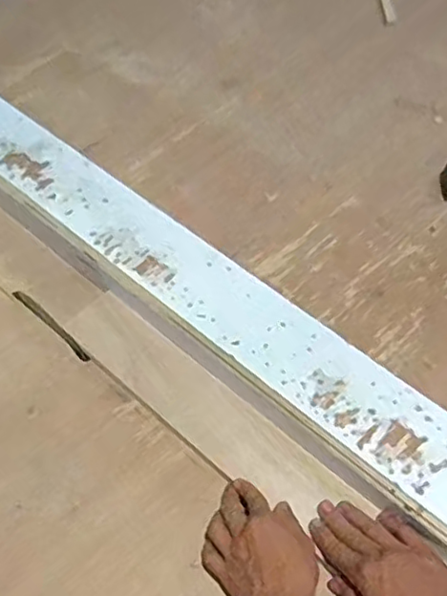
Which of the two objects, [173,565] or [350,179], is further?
[350,179]

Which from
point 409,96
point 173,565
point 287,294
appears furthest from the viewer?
point 409,96

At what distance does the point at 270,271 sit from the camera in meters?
0.87

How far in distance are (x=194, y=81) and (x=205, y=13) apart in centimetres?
16.9

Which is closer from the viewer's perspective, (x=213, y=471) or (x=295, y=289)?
(x=213, y=471)

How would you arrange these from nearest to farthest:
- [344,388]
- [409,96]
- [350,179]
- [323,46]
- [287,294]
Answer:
[344,388] → [287,294] → [350,179] → [409,96] → [323,46]

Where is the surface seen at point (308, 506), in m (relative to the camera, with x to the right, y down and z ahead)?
(0.088, 0.216, 0.641)

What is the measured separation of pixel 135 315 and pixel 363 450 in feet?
1.07

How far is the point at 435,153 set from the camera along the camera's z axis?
38.76 inches

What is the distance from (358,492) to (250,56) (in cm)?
81.3

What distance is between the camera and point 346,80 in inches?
44.29

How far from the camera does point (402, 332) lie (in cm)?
79.1

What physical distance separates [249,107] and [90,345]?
1.710 feet

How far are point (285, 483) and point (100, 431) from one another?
22.6 centimetres

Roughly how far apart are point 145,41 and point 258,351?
670 mm

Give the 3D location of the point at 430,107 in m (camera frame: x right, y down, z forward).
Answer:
(0.323, -0.292, 1.048)

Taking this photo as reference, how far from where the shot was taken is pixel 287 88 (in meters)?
1.13

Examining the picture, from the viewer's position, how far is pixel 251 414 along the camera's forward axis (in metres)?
0.72

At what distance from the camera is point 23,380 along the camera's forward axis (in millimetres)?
782

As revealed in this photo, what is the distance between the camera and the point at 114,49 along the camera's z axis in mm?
1183

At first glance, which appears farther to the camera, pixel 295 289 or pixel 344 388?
pixel 295 289

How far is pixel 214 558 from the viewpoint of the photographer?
23.83 inches

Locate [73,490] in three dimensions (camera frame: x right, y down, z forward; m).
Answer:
(-0.166, 0.213, 0.688)
